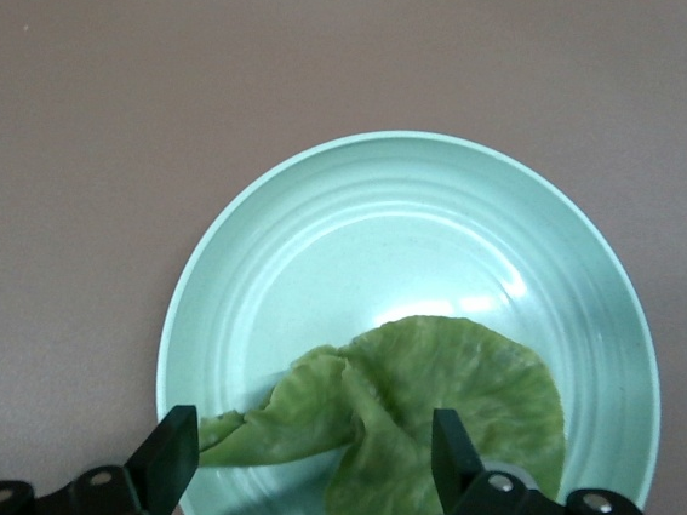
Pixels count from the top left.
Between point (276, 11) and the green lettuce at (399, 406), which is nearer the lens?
The green lettuce at (399, 406).
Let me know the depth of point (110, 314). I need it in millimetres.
192 millimetres.
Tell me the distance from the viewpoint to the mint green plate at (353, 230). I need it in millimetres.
209 millimetres.
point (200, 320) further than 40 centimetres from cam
No.
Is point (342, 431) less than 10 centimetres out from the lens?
No.
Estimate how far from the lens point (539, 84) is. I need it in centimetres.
25.2 centimetres.
